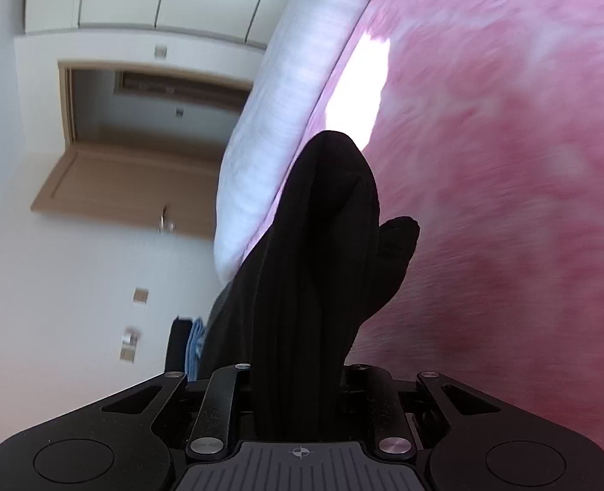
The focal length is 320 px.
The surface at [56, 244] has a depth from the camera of 1794mm.
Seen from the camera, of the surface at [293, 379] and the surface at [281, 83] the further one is the surface at [281, 83].
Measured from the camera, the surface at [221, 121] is 3230mm away.
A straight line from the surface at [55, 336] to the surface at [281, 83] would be 1904mm long.
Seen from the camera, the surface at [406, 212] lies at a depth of 296mm.
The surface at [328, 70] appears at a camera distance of 570mm.
